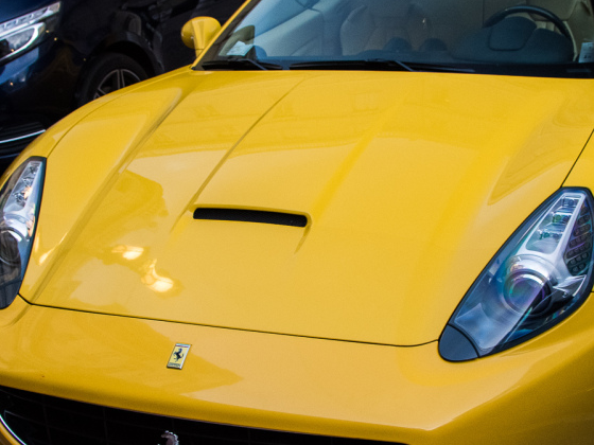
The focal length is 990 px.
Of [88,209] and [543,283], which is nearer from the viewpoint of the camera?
[543,283]

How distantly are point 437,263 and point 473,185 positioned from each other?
32 centimetres

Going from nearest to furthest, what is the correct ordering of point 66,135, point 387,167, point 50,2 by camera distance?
point 387,167 → point 66,135 → point 50,2

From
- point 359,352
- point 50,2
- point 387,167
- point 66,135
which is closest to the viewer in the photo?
point 359,352

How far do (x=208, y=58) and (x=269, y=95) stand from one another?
2.05 feet

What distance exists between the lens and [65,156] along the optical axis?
3.01 meters

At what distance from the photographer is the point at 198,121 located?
309 cm

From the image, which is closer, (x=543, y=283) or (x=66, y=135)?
(x=543, y=283)

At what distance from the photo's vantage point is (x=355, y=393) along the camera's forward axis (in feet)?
6.74

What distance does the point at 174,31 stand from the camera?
5967 millimetres

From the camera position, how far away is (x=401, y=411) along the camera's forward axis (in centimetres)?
202

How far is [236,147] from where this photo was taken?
2.85 meters

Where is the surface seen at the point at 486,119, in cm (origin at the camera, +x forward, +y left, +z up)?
(286, -55, 30)

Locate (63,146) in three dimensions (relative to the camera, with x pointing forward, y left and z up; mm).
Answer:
(3084, 724, 235)

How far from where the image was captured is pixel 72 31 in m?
5.25

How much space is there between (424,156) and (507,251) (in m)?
0.46

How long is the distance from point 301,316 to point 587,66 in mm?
1585

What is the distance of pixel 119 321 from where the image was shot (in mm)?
2322

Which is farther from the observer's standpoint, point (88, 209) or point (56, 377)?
point (88, 209)

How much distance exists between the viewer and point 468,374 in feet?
6.87

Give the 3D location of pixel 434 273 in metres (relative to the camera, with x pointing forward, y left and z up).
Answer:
(2.27, -0.32, -0.12)

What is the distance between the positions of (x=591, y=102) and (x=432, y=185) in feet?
2.46

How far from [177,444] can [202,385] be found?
6.1 inches
